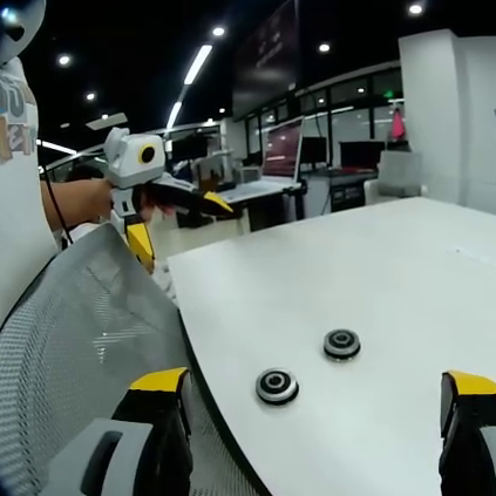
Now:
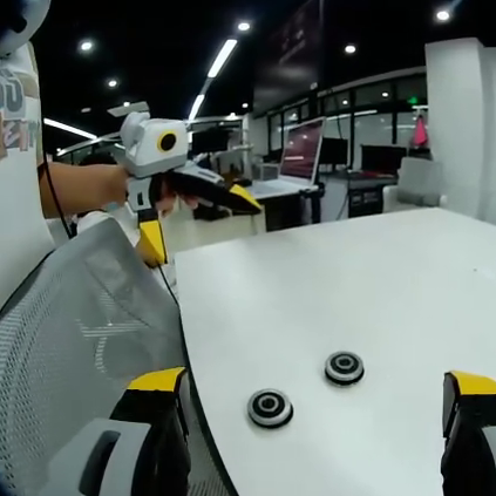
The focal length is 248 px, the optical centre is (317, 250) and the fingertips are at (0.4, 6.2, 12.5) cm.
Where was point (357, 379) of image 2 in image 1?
[354, 353]
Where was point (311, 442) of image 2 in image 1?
[316, 417]
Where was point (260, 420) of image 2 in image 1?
[268, 397]
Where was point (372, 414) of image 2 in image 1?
[370, 389]
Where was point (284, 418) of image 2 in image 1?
[290, 394]
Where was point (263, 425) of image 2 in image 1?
[270, 401]
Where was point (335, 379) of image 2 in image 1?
[334, 354]
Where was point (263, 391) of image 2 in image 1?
[269, 370]
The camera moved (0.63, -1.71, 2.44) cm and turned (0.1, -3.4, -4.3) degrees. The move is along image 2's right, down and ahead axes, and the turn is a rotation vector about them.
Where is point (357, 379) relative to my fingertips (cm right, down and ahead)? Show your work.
Match in image 1: (354, 353)
Lens distortion: too large to triangulate
Depth by eye ~ 23.9 cm
Right of the camera ~ 4.3 cm
Down from the camera ~ 13.9 cm
From the fingertips = (right, down, depth) - fingertips = (4.3, 13.9, 23.9) - (0.4, 6.2, 12.5) = (3.9, 7.7, 11.4) cm
Would closing now pinch that exact spot? no
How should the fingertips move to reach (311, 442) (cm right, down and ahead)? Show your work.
Match in image 1: (316, 417)
Lens distortion: too large to triangulate
Depth by eye ~ 17.7 cm
Right of the camera ~ -0.6 cm
Down from the camera ~ 17.6 cm
From the fingertips = (right, down, depth) - fingertips = (-0.6, 17.6, 17.7) - (0.4, 6.2, 12.5) = (-1.0, 11.4, 5.2) cm
Would closing now pinch that exact spot? no
